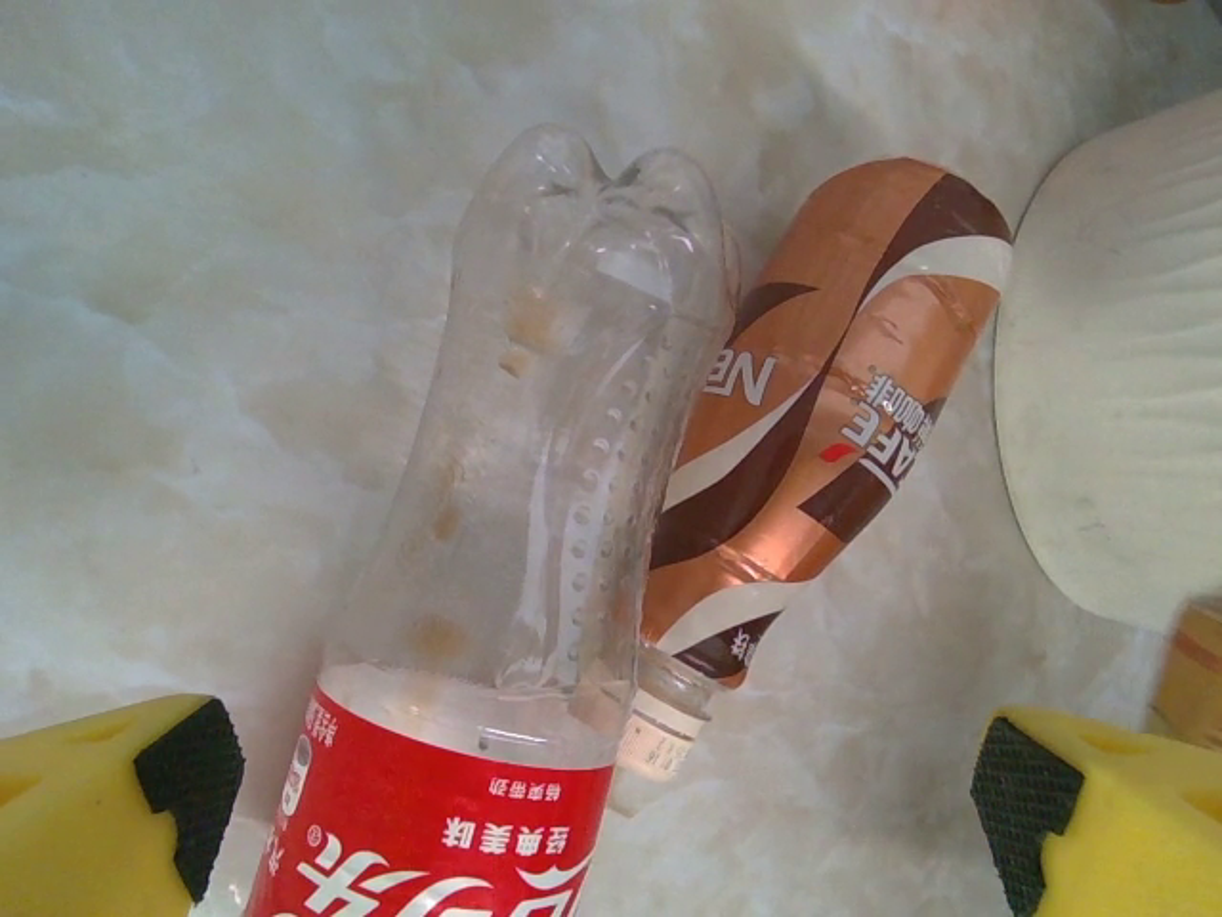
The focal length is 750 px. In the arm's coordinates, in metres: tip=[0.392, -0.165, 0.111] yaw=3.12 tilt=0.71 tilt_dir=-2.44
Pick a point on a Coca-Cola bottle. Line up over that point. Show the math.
Coca-Cola bottle: at (447, 784)
Spot straight below the gripper: (477, 666)
Gap right in the image ~ -0.007 m
Gap up in the image ~ -0.018 m
Image right, in the arm's axes = (cos(yaw), sin(yaw)) = (cos(3.12), sin(3.12)) = (-1.000, 0.022)
Image up, in the arm's axes = (-sin(yaw), cos(yaw)) = (-0.022, -1.000)
Move = gap right * image right + gap up * image up = -0.007 * (-1.000, 0.022) + (-0.018) * (-0.022, -1.000) = (0.007, 0.018) m
New position = tip + move = (0.392, -0.165) + (0.007, 0.018) = (0.399, -0.147) m
Distance to move = sqrt(0.007**2 + 0.018**2) = 0.019 m
Already lined up (within 0.02 m)? 0.019 < 0.02, so yes
